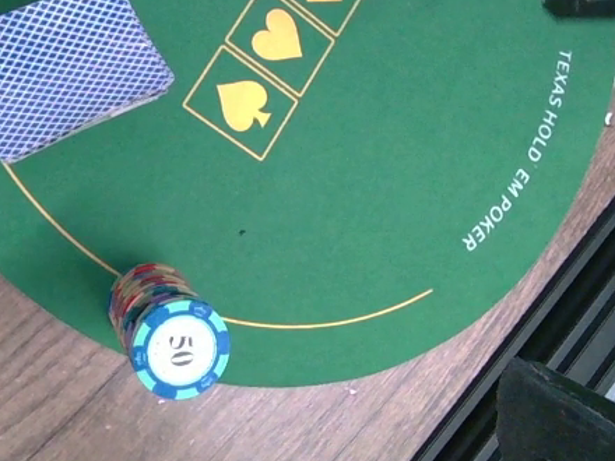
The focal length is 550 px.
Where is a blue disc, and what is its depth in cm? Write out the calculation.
Position in the image: (181, 341)
Opposite edges: (144, 384), (215, 313)
Size in pixels = √((215 − 144)² + (384 − 313)²) = 100 px
Physical size ≈ 3.9 cm
Distance from the camera = focal length × physical size ÷ size in pixels = 550 × 3.9 ÷ 100 = 21.4 cm
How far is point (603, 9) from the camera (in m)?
0.256
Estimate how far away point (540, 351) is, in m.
0.387
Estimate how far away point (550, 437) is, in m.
0.078
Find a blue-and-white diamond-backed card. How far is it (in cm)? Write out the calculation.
Position in the image: (62, 64)
Opposite edges: (30, 4), (86, 127)
Size in pixels = √((86 − 30)² + (127 − 4)²) = 135 px
Physical size ≈ 6.2 cm
Distance from the camera = focal length × physical size ÷ size in pixels = 550 × 6.2 ÷ 135 = 25.3 cm
